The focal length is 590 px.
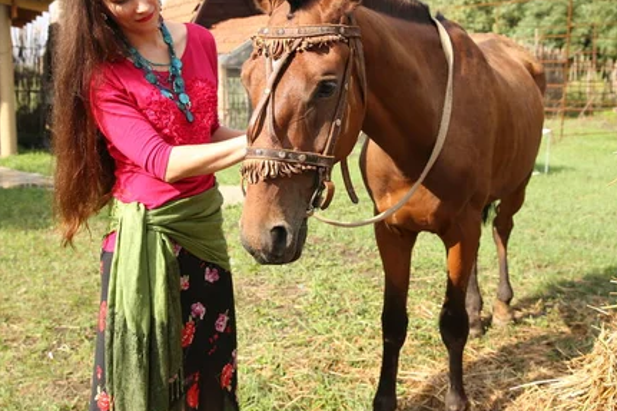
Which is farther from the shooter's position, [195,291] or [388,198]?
[388,198]

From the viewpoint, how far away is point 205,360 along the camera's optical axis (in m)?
2.30

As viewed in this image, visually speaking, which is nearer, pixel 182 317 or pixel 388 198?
pixel 182 317

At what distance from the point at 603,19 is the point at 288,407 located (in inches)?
1021

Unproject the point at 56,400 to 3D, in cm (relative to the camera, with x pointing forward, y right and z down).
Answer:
(326, -135, 104)

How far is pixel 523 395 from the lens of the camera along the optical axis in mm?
3115

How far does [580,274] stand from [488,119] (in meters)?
2.80

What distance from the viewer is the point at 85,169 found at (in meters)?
2.08

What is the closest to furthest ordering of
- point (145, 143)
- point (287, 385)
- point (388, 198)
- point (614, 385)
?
point (145, 143), point (614, 385), point (388, 198), point (287, 385)

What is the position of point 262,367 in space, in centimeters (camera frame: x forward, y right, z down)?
(358, -27, 96)

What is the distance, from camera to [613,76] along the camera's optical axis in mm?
18292

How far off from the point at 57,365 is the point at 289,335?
55.8 inches

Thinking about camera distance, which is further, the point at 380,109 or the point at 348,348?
the point at 348,348

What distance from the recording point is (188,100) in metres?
2.04

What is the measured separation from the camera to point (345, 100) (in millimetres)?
1983

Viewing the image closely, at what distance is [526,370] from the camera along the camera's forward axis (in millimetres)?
3516

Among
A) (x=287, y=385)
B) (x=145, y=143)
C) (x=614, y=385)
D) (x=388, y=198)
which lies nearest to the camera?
(x=145, y=143)

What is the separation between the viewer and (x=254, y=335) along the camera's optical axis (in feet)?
13.1

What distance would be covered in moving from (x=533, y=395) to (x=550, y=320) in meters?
1.28

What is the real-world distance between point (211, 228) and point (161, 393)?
0.59 meters

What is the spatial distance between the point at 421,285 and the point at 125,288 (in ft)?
10.7

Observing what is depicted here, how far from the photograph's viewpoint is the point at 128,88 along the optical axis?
1.94 m

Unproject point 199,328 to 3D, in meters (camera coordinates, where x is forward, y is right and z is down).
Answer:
(2.24, -0.40, 0.46)
